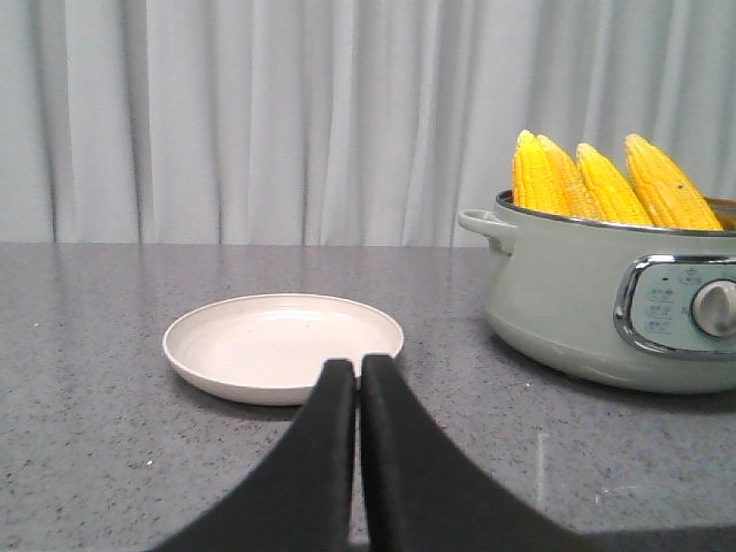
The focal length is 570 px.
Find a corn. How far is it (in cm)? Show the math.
Position in the image: (673, 201)
Opposite edges: (643, 203), (686, 175)
Apparent size = sqrt((686 - 643)^2 + (203 - 175)^2) = 51 px
Actual size: about 4.8 cm
Depth = focal length * actual size / apparent size = 570 * 4.8 / 51 = 53.6 cm
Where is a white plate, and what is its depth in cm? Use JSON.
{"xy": [257, 350], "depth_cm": 48.8}
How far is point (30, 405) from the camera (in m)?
0.403
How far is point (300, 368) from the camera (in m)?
0.456
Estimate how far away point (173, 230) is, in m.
0.874
